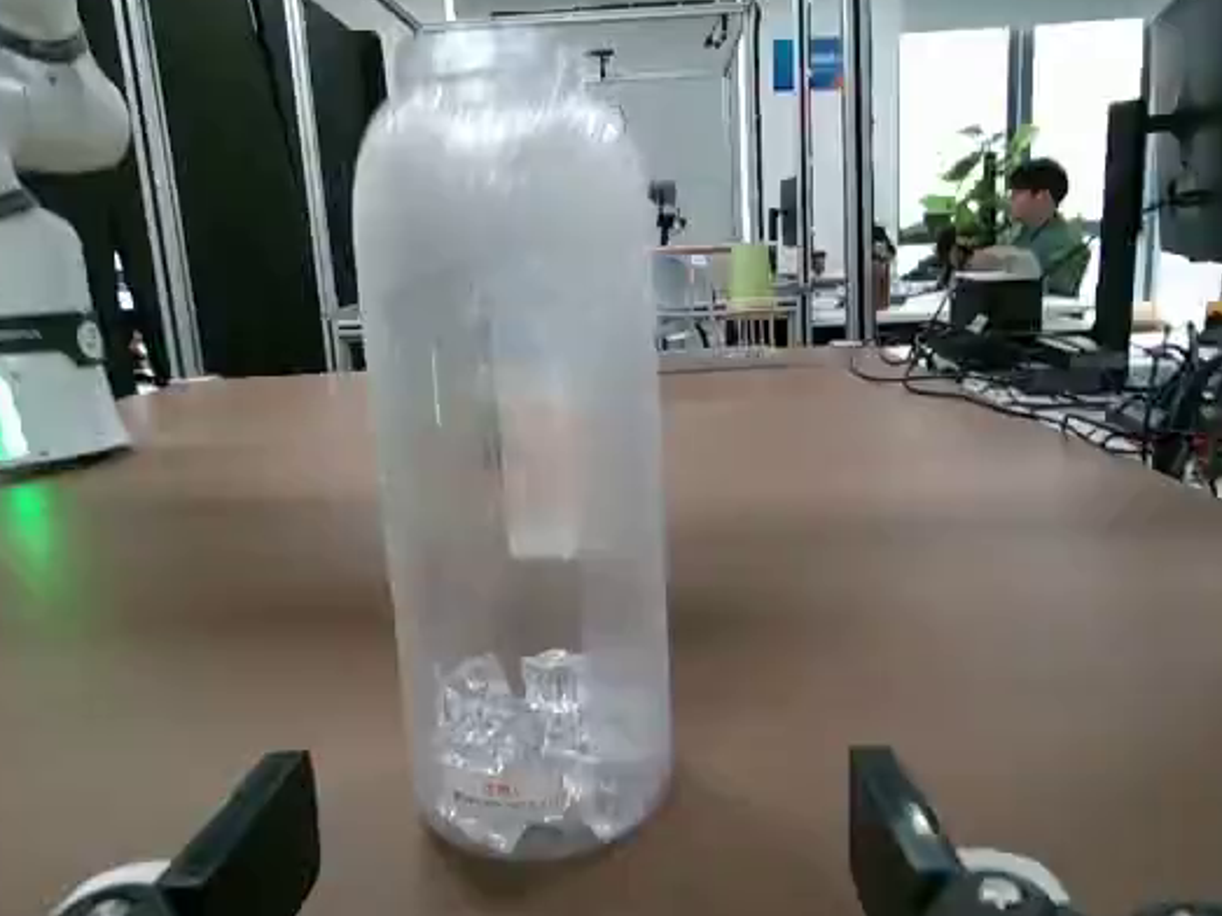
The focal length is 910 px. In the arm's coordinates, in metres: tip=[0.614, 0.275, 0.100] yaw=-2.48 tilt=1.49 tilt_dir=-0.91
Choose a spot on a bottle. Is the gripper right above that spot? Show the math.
Bottle: at (501, 211)
Going straight down, the gripper lands: below the image
Gap right in the image ≈ -0.023 m
Gap up in the image ≈ 0.102 m
Image right, in the arm's axes = (cos(yaw), sin(yaw)) = (cos(-2.48), sin(-2.48)) = (-0.789, -0.614)
Image up, in the arm's axes = (-sin(yaw), cos(yaw)) = (0.614, -0.789)
Move = gap right × image right + gap up × image up = -0.023 × (-0.789, -0.614) + 0.102 × (0.614, -0.789) = (0.081, -0.066) m
New position = tip + move = (0.614, 0.275) + (0.081, -0.066) = (0.695, 0.209) m
Distance to move = √(0.081² + (-0.066)²) = 0.104 m
Lined up (within 0.02 m)? 0.104 ≥ 0.02, so no
